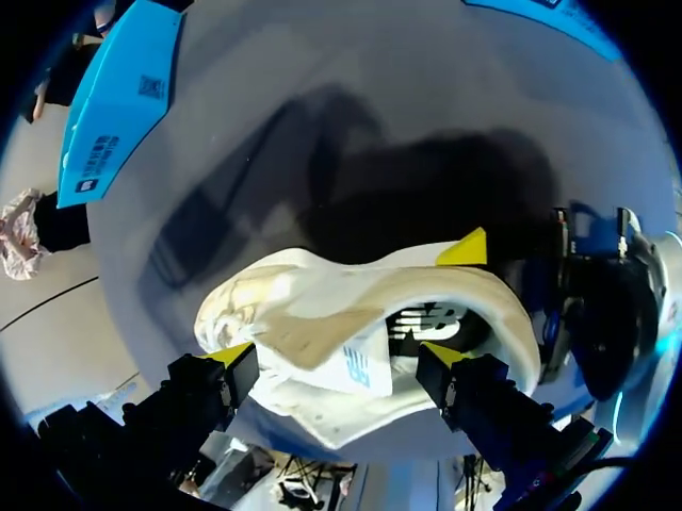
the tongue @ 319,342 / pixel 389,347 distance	8.3 cm
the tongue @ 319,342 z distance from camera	9.7 cm
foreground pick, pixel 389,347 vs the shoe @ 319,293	The shoe @ 319,293
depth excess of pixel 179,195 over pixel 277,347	11.8 cm
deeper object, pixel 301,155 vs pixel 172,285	Pixel 172,285
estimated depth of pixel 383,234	18.1 cm
